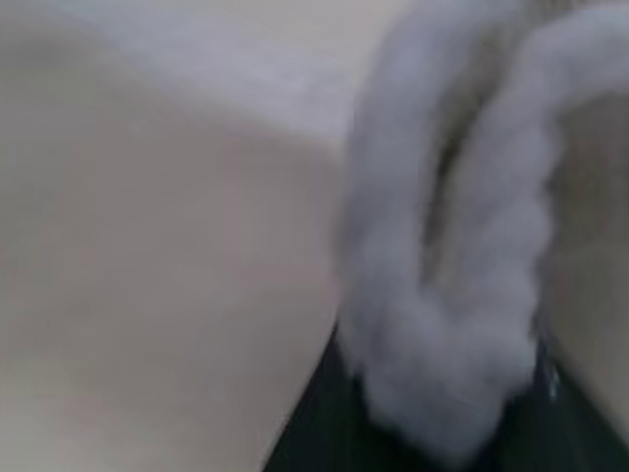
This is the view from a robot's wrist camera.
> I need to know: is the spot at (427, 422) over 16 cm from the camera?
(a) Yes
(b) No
(b)
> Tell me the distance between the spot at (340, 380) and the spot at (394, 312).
0.7 cm
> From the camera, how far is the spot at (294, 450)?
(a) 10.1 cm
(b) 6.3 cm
(b)
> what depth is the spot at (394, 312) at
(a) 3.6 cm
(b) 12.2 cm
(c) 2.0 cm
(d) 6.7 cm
(d)
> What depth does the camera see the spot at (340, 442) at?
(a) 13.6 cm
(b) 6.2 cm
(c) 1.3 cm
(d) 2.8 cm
(b)
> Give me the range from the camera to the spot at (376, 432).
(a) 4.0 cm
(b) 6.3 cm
(b)
